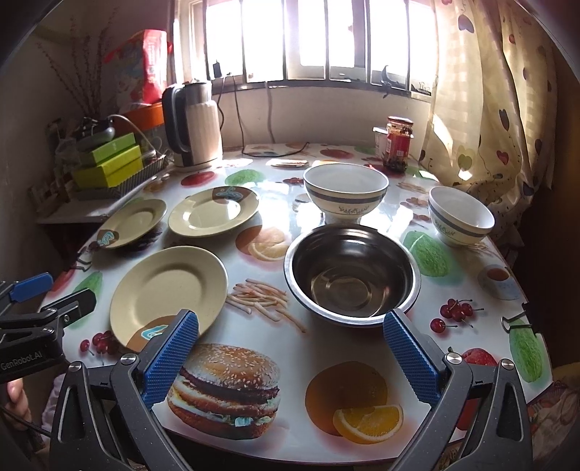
Input: Check whether the distance from the camera to the point at <142, 313> exceeds 35 cm. Write 1 for yes and 0 for no.
Output: 0
Input: the depth at the point at <165, 367>, in centimeters?
Output: 7.0 cm
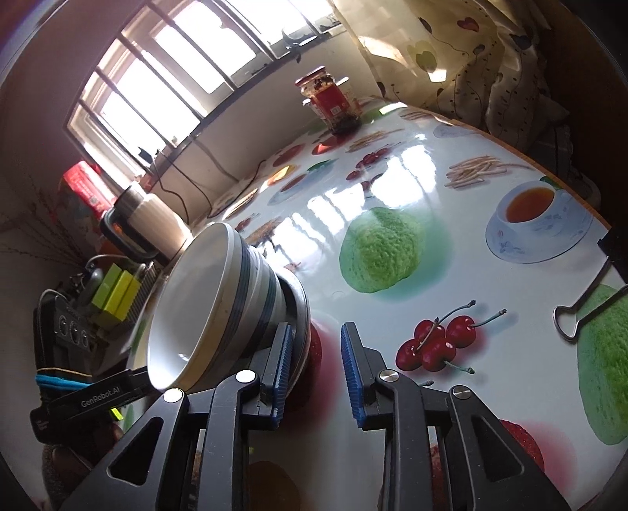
Input: Check whether the distance from the camera to the point at <355, 100> exceeds 60 cm. Write 1 for yes and 0 for no.
Output: 0
Input: the depth at the point at <174, 340>, in centimeters?
Output: 15.7 cm
